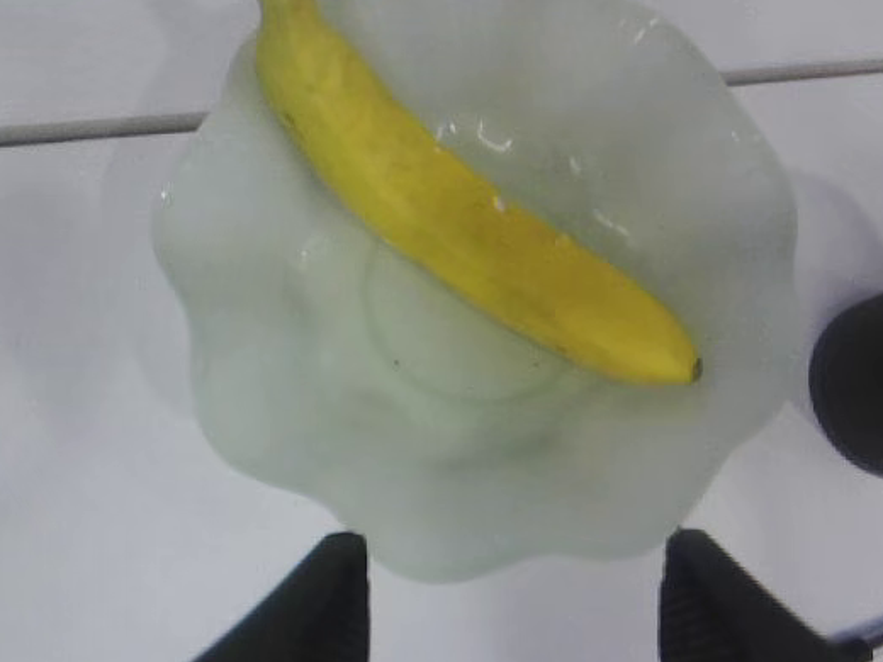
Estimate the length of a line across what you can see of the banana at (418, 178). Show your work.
Real size ≈ 17.3 cm
Edge pixels: (258, 35), (647, 383)
Apparent size = √((647 - 258)² + (383 - 35)²) = 522 px
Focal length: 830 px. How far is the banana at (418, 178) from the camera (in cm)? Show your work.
Distance = focal length × real size / apparent size = 830 × 17.3 / 522 = 27.5 cm
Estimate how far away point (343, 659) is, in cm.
10.4
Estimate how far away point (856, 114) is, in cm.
37.1
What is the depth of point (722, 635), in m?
0.092
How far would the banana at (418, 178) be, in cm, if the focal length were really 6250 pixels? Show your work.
Distance = focal length × real size / apparent size = 6250 × 17.3 / 522 = 207.1 cm
